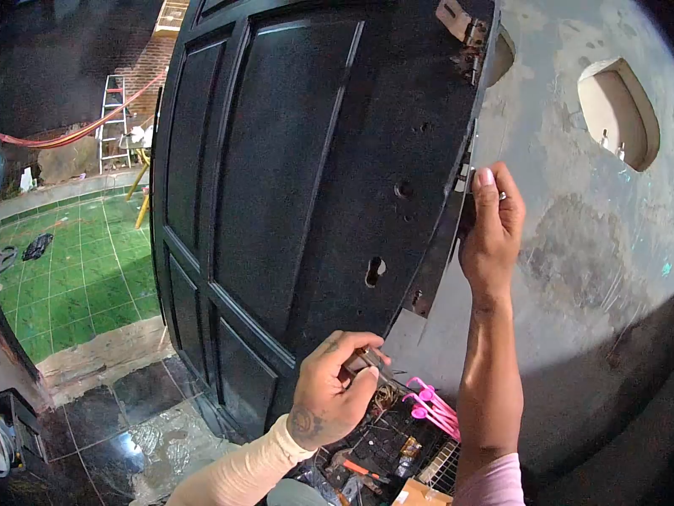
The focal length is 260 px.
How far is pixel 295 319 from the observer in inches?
15.21

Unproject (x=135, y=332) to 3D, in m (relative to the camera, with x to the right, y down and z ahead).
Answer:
(-1.012, 0.399, 0.973)

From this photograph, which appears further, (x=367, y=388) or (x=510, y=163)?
(x=510, y=163)

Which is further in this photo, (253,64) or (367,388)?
(253,64)

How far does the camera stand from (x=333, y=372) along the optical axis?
0.714ft

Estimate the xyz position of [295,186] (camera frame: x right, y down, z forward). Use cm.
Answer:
(-5.4, -8.6, 32.6)

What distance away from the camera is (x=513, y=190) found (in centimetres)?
19.0

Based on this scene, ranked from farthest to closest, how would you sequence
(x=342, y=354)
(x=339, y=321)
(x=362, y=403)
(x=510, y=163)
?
(x=510, y=163)
(x=339, y=321)
(x=342, y=354)
(x=362, y=403)

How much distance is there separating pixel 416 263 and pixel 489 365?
0.15 m

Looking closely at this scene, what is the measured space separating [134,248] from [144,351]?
3.566 ft

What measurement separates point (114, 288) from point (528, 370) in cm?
225.5

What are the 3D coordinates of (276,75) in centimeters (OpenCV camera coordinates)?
(-8.3, -25.1, 29.6)

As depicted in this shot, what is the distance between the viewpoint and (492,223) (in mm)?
192

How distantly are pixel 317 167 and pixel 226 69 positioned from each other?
303mm

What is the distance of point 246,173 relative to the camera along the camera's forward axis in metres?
0.38

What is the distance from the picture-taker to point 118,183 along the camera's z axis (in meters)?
2.12

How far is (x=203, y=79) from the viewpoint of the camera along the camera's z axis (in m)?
0.41

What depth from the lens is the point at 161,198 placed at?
0.66m

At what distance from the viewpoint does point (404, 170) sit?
0.23m

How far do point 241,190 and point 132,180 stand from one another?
2.89 meters

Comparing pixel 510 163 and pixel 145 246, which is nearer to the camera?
pixel 510 163

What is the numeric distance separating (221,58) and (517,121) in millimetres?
908

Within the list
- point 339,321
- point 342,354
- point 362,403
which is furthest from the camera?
point 339,321
